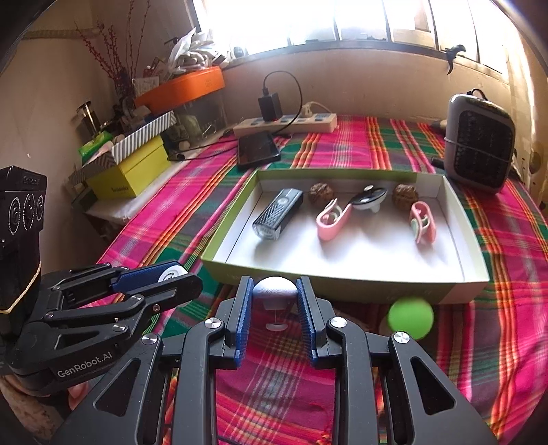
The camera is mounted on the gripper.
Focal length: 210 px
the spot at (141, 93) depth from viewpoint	45 cm
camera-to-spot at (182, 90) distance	42 cm
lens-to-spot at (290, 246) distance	21 cm
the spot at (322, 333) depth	7 cm
